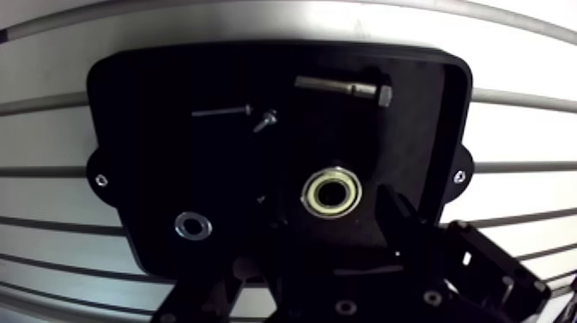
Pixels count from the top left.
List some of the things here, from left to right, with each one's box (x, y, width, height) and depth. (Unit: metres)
- black plastic tray: [88, 41, 384, 237], 0.176 m
- small silver screw: [95, 174, 13, 13], 0.184 m
- silver washer: [174, 211, 38, 30], 0.202 m
- long thin screw: [191, 105, 61, 12], 0.162 m
- small silver screw: [253, 110, 24, 23], 0.164 m
- yellow metal ring: [301, 167, 60, 52], 0.181 m
- small silver screw: [453, 170, 13, 14], 0.183 m

